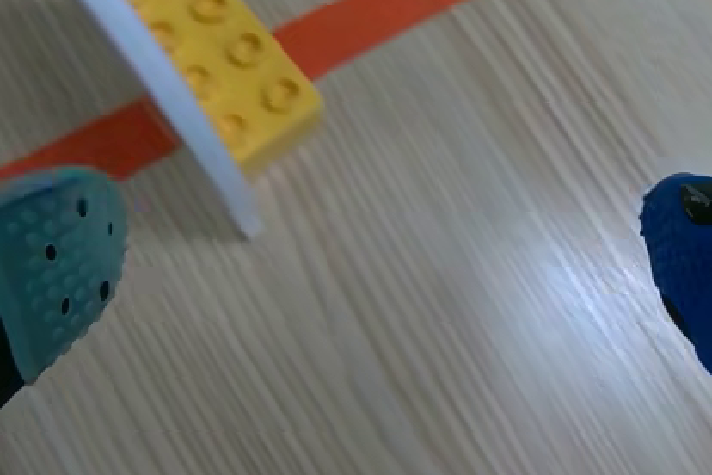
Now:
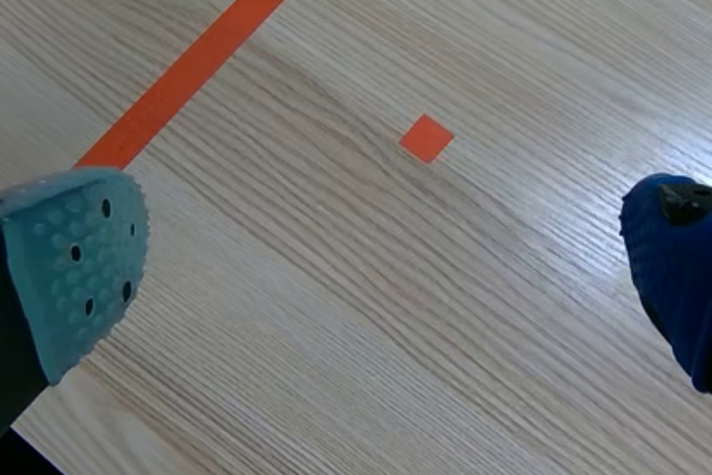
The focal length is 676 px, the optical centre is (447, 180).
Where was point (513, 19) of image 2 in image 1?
[402, 417]
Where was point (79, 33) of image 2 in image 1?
out of view
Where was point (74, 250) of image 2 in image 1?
on the gripper
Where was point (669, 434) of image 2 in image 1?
out of view
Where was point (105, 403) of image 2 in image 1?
out of view
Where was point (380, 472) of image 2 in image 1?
out of view
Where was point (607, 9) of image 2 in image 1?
[574, 463]
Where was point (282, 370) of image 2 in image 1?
out of view
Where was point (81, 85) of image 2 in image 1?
out of view
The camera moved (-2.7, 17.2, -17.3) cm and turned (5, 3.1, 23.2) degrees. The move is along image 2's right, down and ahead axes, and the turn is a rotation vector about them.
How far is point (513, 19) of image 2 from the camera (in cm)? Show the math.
Same point in image 1: (402, 417)
Lens distortion: small
Corrected for the turn = (402, 417) rotated by (-5, -3.1, -23.2) degrees = (477, 490)
Disparity in y = 490 - 19 = 471 px
Pixels from centre = 490 - 180 = 310 px
Depth = (focal length · move down - pixels from centre · move ahead) / disparity = (676 · 17.2 - 310 · (-17.3)) / 471 = (11627.2 - (-5363)) / 471 = 16990.2 / 471 = 36.1 cm
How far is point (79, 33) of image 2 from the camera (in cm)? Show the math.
Same point in image 1: out of view, so can't triangulate
Depth ≈ 34.7 cm
